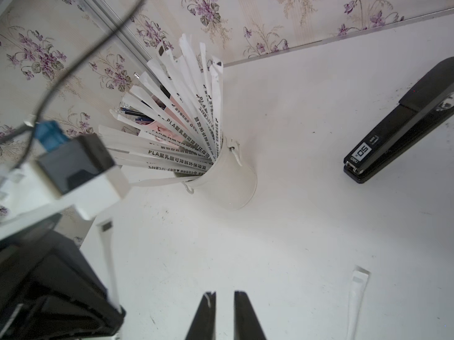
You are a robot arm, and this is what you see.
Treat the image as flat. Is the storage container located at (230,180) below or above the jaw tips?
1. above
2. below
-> 1. above
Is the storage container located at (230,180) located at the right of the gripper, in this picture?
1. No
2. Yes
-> 2. Yes
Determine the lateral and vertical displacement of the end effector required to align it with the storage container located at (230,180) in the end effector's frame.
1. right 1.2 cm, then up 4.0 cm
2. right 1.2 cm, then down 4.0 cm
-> 2. right 1.2 cm, then down 4.0 cm
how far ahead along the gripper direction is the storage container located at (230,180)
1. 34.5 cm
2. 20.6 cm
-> 2. 20.6 cm
